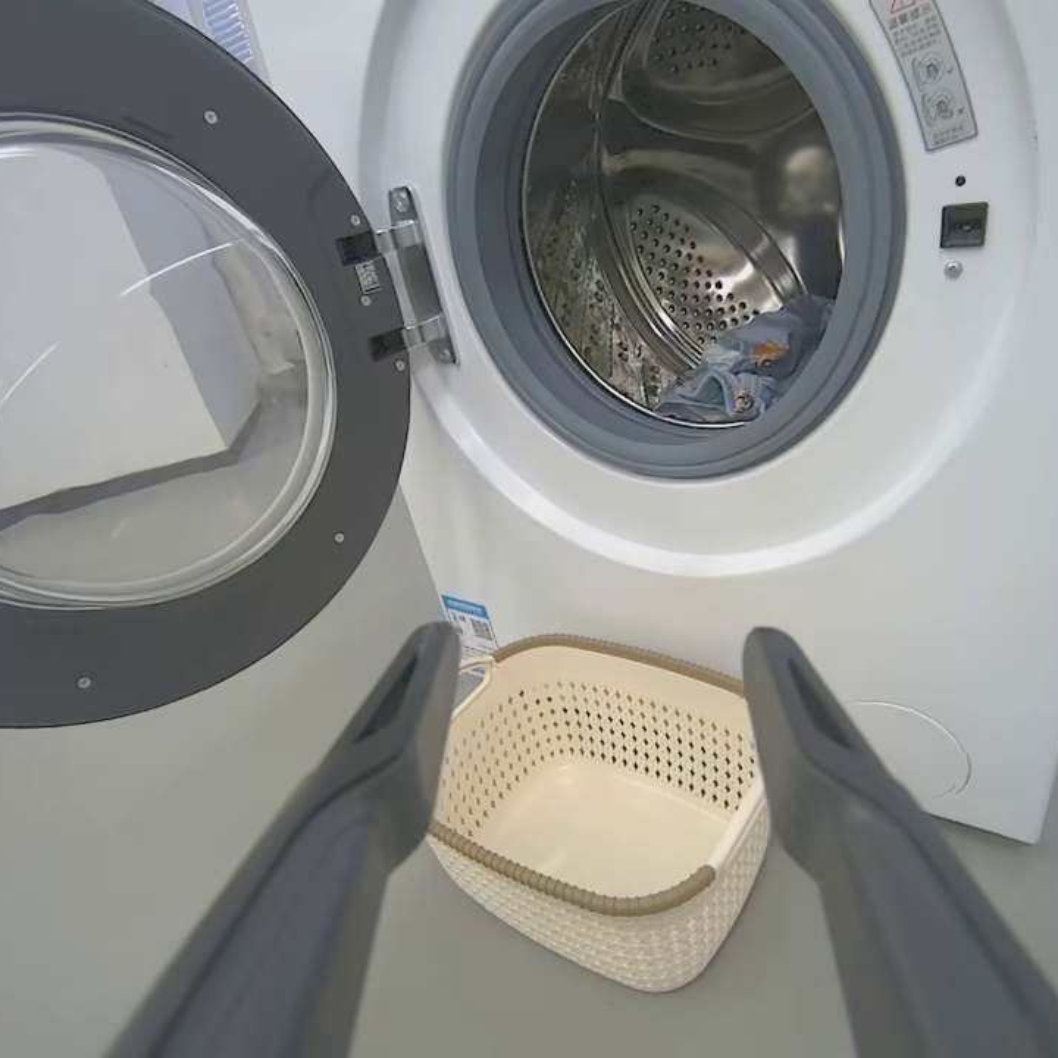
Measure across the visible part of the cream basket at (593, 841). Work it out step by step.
Actual size ≈ 22.4 cm
Endpoints: (564, 957), (643, 651)
Apparent size = √((643 − 564)² + (957 − 651)²) = 316 px
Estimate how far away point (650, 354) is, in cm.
68.8
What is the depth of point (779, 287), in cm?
70.9
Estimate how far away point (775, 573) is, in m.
0.487
